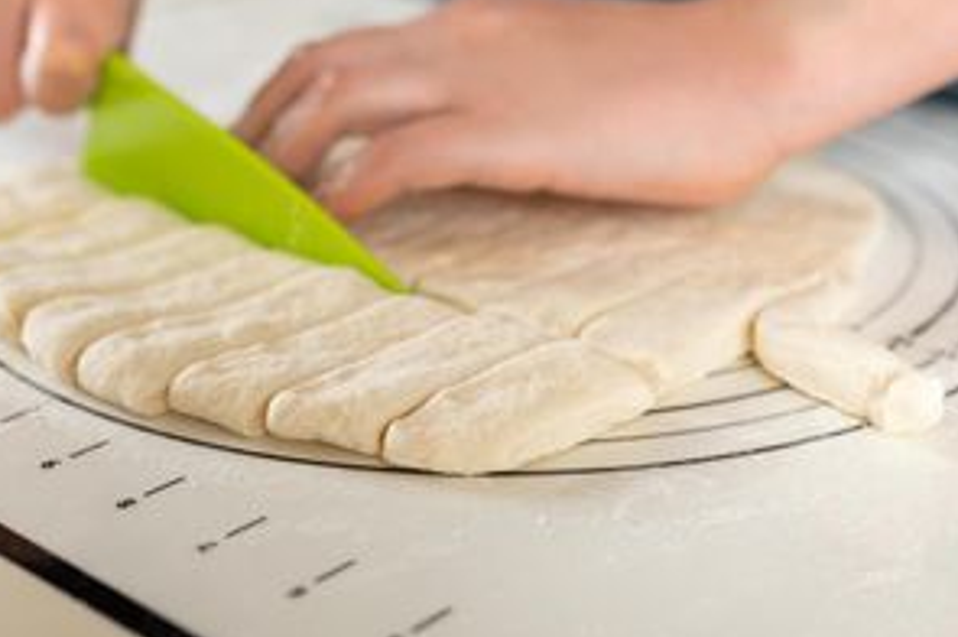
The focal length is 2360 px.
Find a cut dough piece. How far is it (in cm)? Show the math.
Location: (212, 336)
Endpoints: (82, 385), (368, 281)
Apparent span = √((368 − 82)² + (385 − 281)²) = 304 px
True span ≈ 7.3 cm
Distance from the camera = focal length × true span / apparent span = 2360 × 7.3 / 304 = 56.7 cm
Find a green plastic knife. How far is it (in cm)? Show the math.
Location: (209, 173)
Endpoints: (92, 105), (404, 290)
Apparent span = √((404 − 92)² + (290 − 105)²) = 363 px
True span ≈ 9.9 cm
Distance from the camera = focal length × true span / apparent span = 2360 × 9.9 / 363 = 64.4 cm
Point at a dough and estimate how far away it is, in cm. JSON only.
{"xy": [456, 342], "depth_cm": 56.8}
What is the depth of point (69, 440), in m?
0.55
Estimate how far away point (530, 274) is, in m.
0.62
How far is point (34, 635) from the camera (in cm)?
48.8
